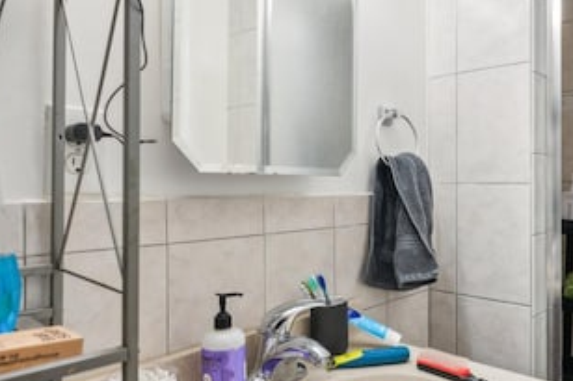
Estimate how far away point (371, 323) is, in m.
1.095
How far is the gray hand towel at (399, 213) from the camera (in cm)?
121.5
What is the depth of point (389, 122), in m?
1.298
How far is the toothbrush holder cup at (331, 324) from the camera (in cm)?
103.9
